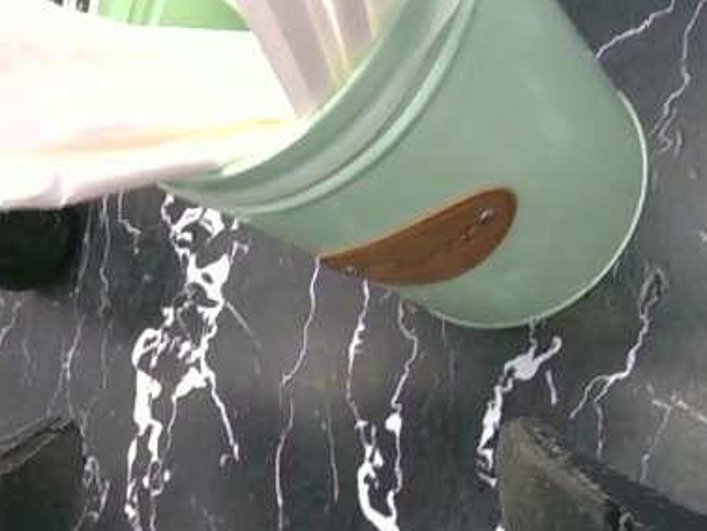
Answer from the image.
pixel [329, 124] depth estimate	16.9 cm
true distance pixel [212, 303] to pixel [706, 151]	21.9 cm
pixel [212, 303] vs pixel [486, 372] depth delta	8.5 cm
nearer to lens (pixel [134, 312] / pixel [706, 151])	pixel [706, 151]
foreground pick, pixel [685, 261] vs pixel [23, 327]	pixel [685, 261]
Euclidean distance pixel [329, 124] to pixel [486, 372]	15.6 cm
